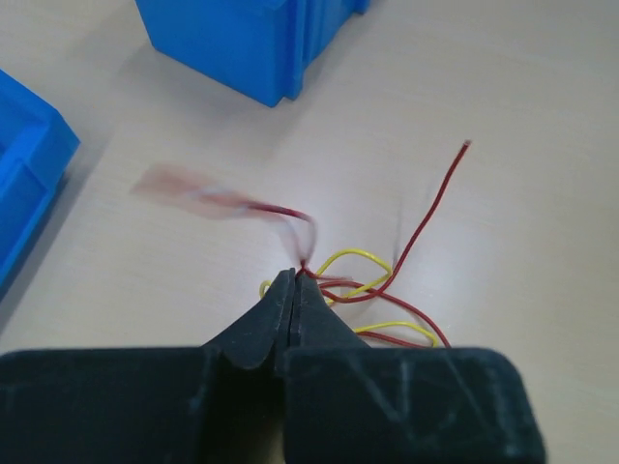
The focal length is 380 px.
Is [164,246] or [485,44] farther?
[485,44]

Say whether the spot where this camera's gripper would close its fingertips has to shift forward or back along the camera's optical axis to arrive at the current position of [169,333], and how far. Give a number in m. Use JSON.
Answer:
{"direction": "forward", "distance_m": 0.092}

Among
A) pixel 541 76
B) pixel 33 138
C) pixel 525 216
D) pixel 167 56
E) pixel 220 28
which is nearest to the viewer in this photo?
pixel 33 138

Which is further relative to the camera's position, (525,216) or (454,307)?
(525,216)

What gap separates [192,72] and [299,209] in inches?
6.45

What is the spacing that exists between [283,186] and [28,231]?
0.171 m

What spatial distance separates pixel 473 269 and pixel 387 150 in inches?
4.62

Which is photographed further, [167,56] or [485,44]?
[485,44]

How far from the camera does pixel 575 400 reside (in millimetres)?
246

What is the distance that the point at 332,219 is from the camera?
28.5cm

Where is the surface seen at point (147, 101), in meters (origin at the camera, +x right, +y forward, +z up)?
(-0.138, 0.315, 0.114)

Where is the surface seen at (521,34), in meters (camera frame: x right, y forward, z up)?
(0.219, 0.392, 0.213)

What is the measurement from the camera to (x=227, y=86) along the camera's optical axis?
0.329 meters

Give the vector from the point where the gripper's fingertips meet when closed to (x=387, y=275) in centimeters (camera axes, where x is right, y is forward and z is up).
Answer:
(5.9, 12.0, -1.1)

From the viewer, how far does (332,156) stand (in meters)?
0.308

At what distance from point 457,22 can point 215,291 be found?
0.365 meters

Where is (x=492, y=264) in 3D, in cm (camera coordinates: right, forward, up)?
(13.5, 28.1, -2.0)

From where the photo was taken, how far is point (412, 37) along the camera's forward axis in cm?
37.5

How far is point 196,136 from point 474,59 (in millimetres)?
278

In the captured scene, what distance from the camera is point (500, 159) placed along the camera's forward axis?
1.057 feet

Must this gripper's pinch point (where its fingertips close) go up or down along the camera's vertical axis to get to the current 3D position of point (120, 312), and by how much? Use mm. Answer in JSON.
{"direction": "down", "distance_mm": 33}

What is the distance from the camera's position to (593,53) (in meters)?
0.388

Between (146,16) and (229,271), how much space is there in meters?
0.221

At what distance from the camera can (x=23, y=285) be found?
245 mm

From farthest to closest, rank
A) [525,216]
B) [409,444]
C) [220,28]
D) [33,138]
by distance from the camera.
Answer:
1. [525,216]
2. [220,28]
3. [33,138]
4. [409,444]

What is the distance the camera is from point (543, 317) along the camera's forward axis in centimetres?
26.8

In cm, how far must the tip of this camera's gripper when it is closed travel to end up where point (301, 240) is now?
12.7
